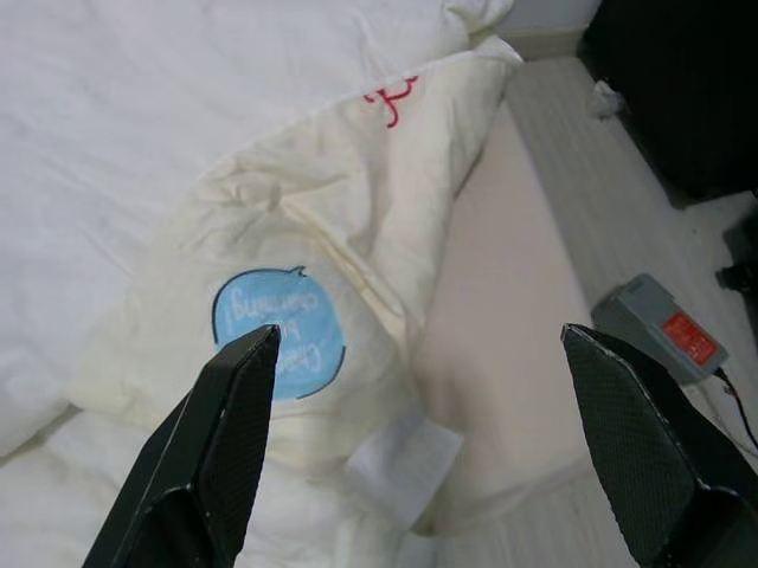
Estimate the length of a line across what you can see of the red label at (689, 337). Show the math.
Real span: about 8.7 cm
Opposite edges: (670, 318), (710, 358)
Span in the image = sqrt((710 - 670)^2 + (358 - 318)^2) = 57 px
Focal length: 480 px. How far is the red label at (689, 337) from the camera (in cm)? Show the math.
Distance = focal length * real span / span in the image = 480 * 8.7 / 57 = 73.3 cm
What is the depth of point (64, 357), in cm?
31.5
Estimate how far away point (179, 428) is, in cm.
7.4
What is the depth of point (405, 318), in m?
0.40
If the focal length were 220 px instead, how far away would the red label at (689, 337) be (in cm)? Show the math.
Distance = focal length * real span / span in the image = 220 * 8.7 / 57 = 33.6 cm
